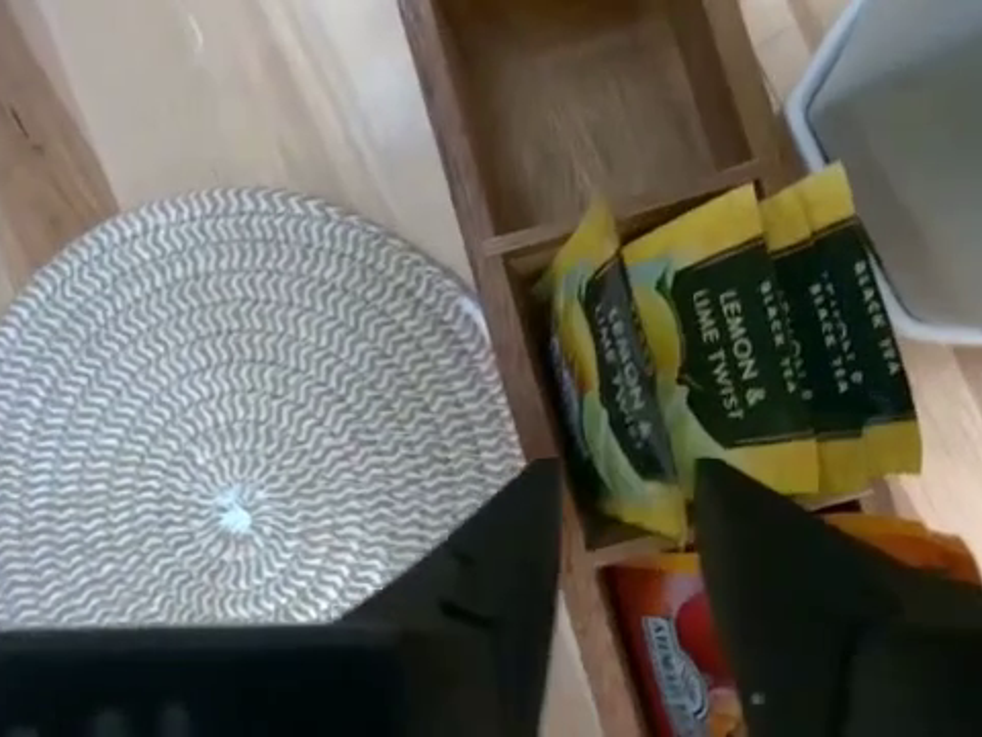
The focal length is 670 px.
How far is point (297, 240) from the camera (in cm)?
20.5
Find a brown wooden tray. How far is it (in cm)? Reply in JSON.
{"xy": [596, 95], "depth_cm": 19.3}
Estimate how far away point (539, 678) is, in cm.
8.0
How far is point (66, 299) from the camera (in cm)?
21.2
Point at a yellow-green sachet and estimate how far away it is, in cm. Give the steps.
Position in the image: (596, 347)
Edges: (572, 236), (639, 525)
Apparent size = sqrt((639 - 572)**2 + (525 - 236)**2) = 297 px
Physical size ~ 6.5 cm
Depth = focal length * physical size / apparent size = 670 * 6.5 / 297 = 14.7 cm
